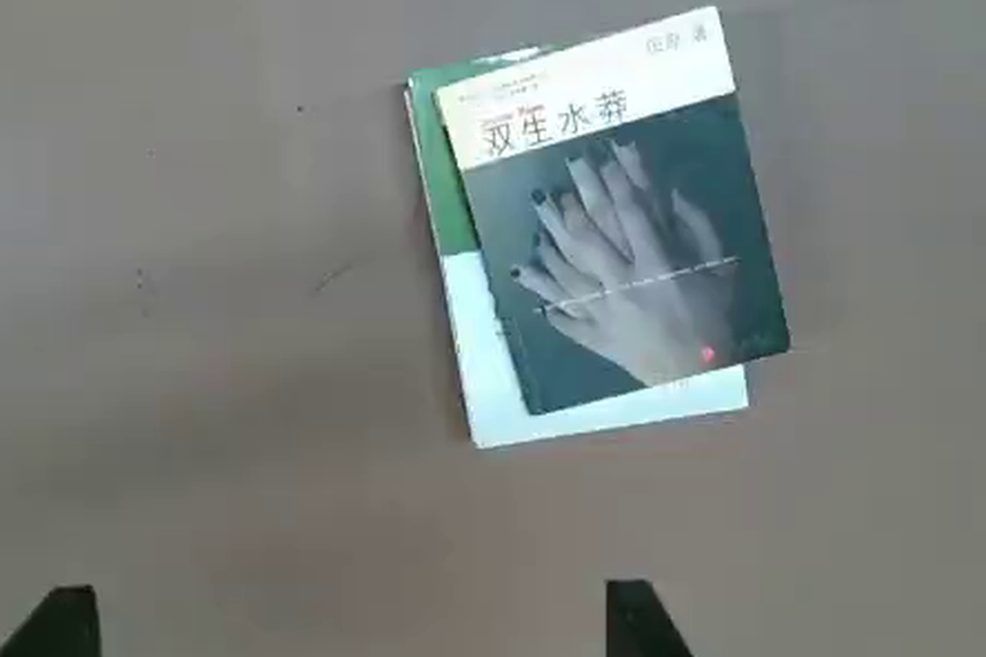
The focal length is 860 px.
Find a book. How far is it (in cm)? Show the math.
Location: (598, 149)
Edge pixels: (574, 47), (664, 384)
Apparent size = sqrt((664 - 574)**2 + (384 - 47)**2) = 349 px
Actual size ~ 20.9 cm
Depth = focal length * actual size / apparent size = 860 * 20.9 / 349 = 51.5 cm
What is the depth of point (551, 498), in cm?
59.8
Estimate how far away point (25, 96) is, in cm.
56.7
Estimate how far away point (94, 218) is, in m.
0.578
